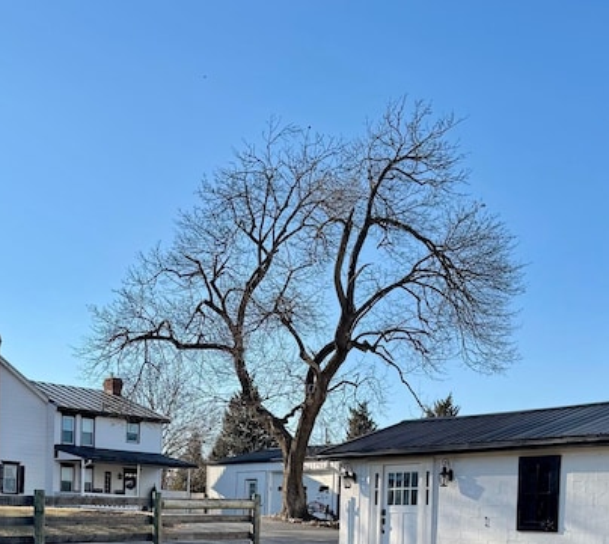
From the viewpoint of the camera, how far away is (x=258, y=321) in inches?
1232

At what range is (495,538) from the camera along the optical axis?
14979mm

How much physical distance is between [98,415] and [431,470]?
29.2 metres

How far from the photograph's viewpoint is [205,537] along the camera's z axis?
1465 cm

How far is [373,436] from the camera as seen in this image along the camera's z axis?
19.0m

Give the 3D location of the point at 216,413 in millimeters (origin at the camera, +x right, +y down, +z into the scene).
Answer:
(-5170, 8308, 53121)

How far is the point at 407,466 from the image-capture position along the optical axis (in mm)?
16752

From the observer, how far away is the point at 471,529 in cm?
1537

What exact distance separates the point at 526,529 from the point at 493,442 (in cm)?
147

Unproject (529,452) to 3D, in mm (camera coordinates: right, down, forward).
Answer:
(3615, 2905, 14640)

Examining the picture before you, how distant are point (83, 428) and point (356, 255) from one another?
18.0 metres

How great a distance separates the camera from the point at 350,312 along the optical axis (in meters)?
31.6

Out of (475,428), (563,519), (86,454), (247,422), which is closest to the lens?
(563,519)

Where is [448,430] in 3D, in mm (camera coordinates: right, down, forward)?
(2717, 2991, 17208)

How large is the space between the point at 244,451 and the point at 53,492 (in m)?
21.1

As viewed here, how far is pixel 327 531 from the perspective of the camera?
2772 centimetres

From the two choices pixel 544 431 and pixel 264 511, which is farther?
pixel 264 511

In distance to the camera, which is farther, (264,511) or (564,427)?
(264,511)

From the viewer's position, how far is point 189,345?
105 ft

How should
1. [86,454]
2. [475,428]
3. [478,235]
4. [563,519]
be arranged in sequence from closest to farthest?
[563,519] < [475,428] < [478,235] < [86,454]

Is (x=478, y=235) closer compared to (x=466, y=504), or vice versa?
(x=466, y=504)

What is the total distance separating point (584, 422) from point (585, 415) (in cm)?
73

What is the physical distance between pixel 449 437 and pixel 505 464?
1470mm
